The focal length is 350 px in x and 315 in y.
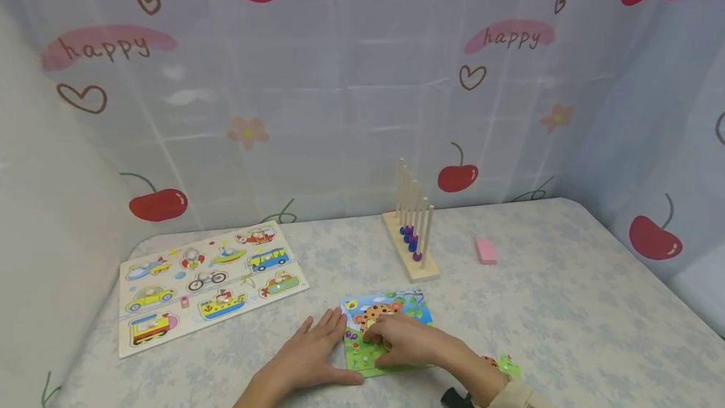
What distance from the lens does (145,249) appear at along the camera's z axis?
724mm

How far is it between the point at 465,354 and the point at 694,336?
1.341 ft

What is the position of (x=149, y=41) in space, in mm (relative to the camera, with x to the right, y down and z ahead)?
(-301, -257, 515)

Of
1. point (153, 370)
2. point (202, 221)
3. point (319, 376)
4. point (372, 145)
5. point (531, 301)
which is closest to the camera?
point (319, 376)

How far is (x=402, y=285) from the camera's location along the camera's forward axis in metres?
0.627

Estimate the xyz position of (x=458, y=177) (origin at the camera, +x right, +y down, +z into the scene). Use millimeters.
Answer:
(219, -66, 774)

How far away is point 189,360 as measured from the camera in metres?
0.528

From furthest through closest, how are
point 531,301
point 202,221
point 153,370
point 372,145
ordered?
point 202,221 > point 372,145 > point 531,301 > point 153,370

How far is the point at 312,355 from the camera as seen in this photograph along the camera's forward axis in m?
0.469

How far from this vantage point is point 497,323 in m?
0.559

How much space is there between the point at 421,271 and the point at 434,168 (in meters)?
0.252

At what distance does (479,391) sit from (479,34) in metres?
0.587

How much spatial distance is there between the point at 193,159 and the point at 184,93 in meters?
0.139

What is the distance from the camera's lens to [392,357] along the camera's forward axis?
18.29 inches

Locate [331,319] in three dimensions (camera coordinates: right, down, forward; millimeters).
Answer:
(-49, 209, 568)

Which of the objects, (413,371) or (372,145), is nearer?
(413,371)

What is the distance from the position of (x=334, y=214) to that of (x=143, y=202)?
36.8cm

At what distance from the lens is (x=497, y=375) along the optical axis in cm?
40.0

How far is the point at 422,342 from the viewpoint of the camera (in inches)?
17.15

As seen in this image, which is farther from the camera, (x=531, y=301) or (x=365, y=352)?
(x=531, y=301)

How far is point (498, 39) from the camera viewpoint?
57.9 centimetres

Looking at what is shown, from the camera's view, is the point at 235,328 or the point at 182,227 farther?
the point at 182,227

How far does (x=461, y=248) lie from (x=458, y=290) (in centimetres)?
11.7
